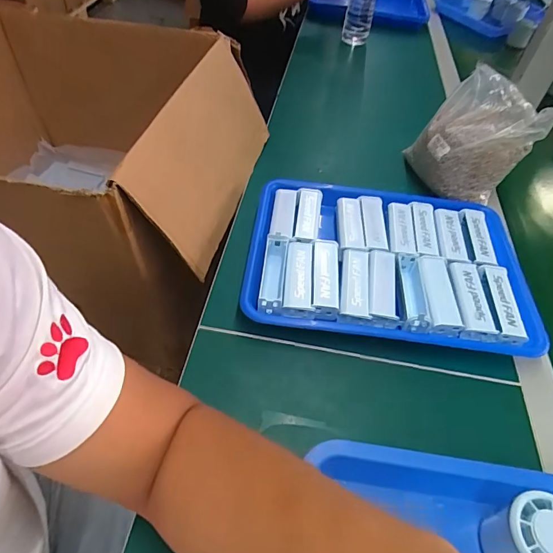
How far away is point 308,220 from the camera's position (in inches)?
21.69

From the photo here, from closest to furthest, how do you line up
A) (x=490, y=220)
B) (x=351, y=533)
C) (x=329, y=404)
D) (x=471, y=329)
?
(x=351, y=533), (x=329, y=404), (x=471, y=329), (x=490, y=220)

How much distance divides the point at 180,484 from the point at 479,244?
0.456 metres

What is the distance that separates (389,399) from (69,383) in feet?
1.006

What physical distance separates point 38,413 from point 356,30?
3.612ft

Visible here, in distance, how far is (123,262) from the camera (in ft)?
1.542

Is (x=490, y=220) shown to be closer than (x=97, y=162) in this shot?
Yes

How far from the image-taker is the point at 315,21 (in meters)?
1.152

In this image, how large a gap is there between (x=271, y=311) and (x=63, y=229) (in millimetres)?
240

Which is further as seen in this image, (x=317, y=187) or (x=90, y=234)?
(x=317, y=187)

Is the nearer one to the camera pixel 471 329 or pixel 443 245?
pixel 471 329

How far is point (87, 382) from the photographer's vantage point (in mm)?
243

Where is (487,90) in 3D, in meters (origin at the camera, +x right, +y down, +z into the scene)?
(0.297, -0.262, 0.582)

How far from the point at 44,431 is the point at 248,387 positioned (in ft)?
0.723

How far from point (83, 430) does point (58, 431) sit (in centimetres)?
1.3

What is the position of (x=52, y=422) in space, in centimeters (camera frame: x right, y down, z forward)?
(-12.5, 8.1, 23.1)

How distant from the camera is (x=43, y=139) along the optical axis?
906 mm

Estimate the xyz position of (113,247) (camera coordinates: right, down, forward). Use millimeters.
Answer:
(-179, -32, 455)

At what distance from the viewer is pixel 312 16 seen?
3.774 feet

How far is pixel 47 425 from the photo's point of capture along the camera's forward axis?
23.0cm

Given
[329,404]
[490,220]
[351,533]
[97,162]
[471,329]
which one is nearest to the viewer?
[351,533]

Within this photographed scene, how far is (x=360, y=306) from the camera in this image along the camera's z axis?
45.9 cm

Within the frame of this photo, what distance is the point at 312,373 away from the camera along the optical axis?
1.414 ft
